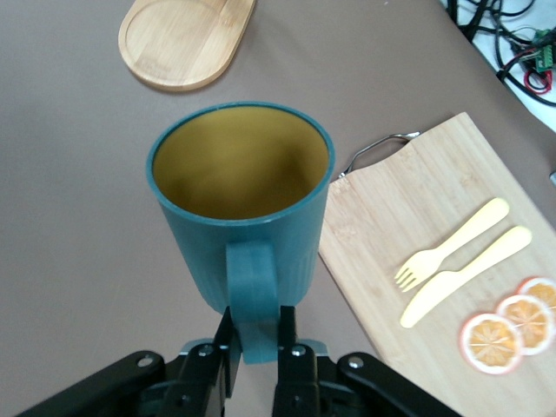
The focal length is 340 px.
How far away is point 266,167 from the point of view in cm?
20.2

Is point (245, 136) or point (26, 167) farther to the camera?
point (26, 167)

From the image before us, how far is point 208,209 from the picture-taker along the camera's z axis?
8.13 inches

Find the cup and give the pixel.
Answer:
(238, 217)

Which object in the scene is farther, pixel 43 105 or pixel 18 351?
pixel 43 105

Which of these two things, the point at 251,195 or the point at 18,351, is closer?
the point at 251,195

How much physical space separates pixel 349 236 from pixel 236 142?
199 millimetres

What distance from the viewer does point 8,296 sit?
0.328 metres

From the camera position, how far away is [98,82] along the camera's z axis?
1.286 feet

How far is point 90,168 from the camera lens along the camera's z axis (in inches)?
14.42

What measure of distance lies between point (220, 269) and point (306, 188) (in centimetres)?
6.9

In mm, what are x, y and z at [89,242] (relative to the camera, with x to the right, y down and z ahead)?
(-198, 32, 347)

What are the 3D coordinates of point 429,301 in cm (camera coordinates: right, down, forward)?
(15.0, 9.0, 33.7)

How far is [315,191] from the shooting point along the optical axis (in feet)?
0.480

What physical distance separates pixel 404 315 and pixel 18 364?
372 mm

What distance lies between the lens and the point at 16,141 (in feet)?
1.205

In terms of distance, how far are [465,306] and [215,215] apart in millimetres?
280

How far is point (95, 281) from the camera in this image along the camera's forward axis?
13.29 inches
